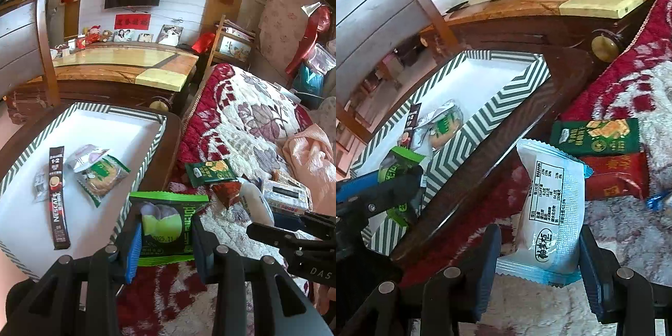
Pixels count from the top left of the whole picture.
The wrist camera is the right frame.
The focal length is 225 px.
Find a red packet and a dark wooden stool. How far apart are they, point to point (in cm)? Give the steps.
Red packet: at (616, 176), depth ≈ 16.2 cm
Dark wooden stool: at (540, 96), depth ≈ 28.0 cm
Gap across the image ≈ 11.9 cm
Depth gap = 28.0 - 16.2 = 11.8 cm
Distance = √(gap across the image² + depth gap²) = √(11.9² + 11.8²) = 16.8 cm
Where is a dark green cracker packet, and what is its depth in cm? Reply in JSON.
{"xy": [595, 136], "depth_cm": 21.7}
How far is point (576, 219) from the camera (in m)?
0.111
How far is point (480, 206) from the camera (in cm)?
24.6
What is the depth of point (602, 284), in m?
0.071
